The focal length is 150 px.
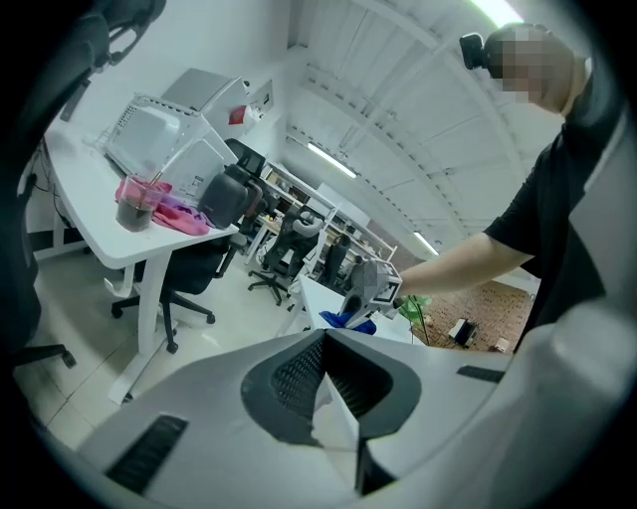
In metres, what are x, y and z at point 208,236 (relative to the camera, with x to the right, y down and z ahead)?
(-0.319, -0.042, 0.365)

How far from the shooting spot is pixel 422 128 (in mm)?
1433

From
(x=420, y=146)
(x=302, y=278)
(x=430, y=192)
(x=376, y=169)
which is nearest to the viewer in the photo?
(x=302, y=278)

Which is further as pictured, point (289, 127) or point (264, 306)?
point (289, 127)

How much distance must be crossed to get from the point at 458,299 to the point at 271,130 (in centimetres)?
585.8

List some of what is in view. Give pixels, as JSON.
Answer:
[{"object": "white box", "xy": [158, 125]}]

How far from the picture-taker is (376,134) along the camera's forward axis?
6.247 feet

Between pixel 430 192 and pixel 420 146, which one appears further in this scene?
pixel 430 192

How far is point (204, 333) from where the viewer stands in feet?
2.567

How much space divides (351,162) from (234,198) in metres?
3.532

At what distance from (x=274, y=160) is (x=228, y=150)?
387.4cm

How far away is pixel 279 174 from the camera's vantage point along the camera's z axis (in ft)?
10.995

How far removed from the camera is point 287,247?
5.469 feet

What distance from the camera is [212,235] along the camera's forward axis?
0.387 metres

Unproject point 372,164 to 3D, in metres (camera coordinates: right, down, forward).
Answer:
(1.089, -1.847, 2.856)

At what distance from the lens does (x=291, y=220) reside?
158.9 centimetres

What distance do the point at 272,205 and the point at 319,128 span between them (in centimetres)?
192.3

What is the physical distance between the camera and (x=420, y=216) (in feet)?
11.351
